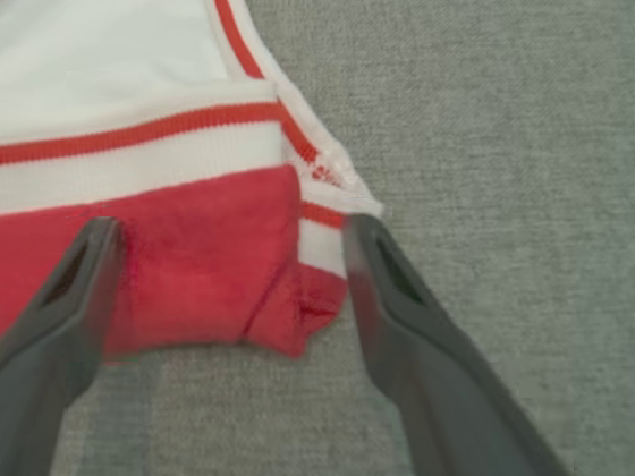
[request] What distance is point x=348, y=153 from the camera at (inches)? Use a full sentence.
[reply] Relative to the camera, point x=348, y=153 sits at a depth of 5.1 in.
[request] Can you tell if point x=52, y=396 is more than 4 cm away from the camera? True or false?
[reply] true
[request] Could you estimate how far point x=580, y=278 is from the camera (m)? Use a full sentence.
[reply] The range from the camera to point x=580, y=278 is 0.123 m.
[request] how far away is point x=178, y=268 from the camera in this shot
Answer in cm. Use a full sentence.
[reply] From where the picture was taken, point x=178, y=268 is about 10.2 cm away.
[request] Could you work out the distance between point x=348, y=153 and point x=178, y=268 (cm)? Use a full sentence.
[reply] The vector from point x=348, y=153 to point x=178, y=268 has a length of 4.9 cm.
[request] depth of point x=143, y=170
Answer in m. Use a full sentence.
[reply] The range from the camera to point x=143, y=170 is 0.098 m.
